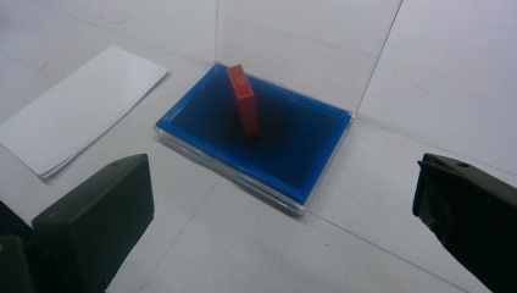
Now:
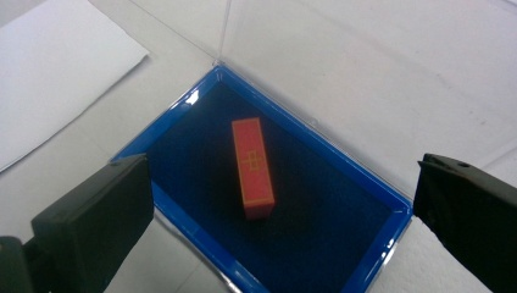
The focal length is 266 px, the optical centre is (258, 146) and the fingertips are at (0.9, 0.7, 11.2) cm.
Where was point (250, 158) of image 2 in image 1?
[238, 80]
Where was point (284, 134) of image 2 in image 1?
[263, 94]
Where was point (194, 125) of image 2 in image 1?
[205, 98]
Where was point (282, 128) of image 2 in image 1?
[261, 91]
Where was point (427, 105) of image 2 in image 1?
[356, 67]
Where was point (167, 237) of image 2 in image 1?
[197, 167]
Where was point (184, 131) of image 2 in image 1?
[200, 101]
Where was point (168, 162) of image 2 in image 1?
[192, 119]
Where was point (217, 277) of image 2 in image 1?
[233, 183]
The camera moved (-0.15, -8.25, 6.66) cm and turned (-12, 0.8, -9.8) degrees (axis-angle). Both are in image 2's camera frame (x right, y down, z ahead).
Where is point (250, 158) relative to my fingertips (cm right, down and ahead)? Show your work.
Same point in image 1: (238, 80)
Lens distortion: small
With the camera's turn undone = (238, 80) rotated by (12, -0.8, 9.8) degrees = (250, 14)
Disparity in y = 14 − 158 = -144 px
Pixels from centre = 14 − 146 = -132 px
Depth = (focal length × move down − pixels from centre × move ahead) / disparity = (266 × (-8.25) − (-132) × 6.66) / (-144) = (-2194.5 − (-879.12)) / (-144) = -1315.38 / (-144) = 9.1 cm
Right of the camera = (x − centre x) × depth / focal length = (250 − 258) × 9.1 / 266 = -0.3 cm
Down from the camera = (y − centre y) × depth / focal length = (158 − 146) × 9.1 / 266 = 0.4 cm
Offset = (right, down, depth) − fingertips = (-0.3, 0.4, 9.1) − (0.9, 0.7, 11.2) = (-1.2, -0.3, -2.1) cm
Between the fingers? yes
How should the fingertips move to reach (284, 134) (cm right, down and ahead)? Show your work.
Same point in image 1: (263, 94)
Lens distortion: small
With the camera's turn undone = (263, 94) rotated by (12, -0.8, 9.8) degrees = (274, 35)
Disparity in y = 35 − 134 = -99 px
Pixels from centre = 35 − 146 = -111 px
Depth = (focal length × move down − pixels from centre × move ahead) / disparity = (266 × (-8.25) − (-111) × 6.66) / (-99) = (-2194.5 − (-739.26)) / (-99) = -1455.24 / (-99) = 14.7 cm
Right of the camera = (x − centre x) × depth / focal length = (284 − 258) × 14.7 / 266 = 1.4 cm
Down from the camera = (y − centre y) × depth / focal length = (134 − 146) × 14.7 / 266 = -0.7 cm
Offset = (right, down, depth) − fingertips = (1.4, -0.7, 14.7) − (0.9, 0.7, 11.2) = (0.5, -1.4, 3.5) cm
Between the fingers? no
